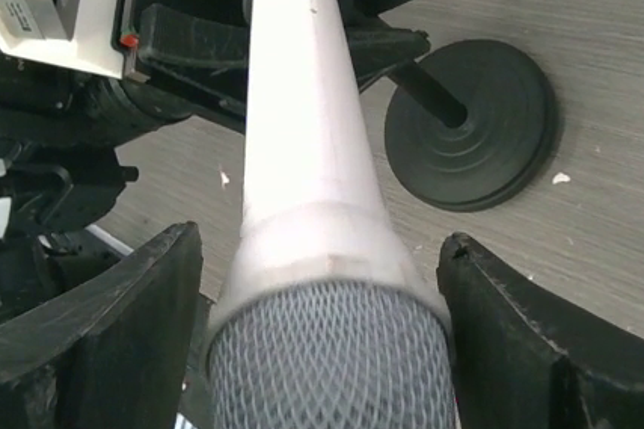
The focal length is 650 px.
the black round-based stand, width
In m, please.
0.11 m

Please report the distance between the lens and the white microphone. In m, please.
0.10 m

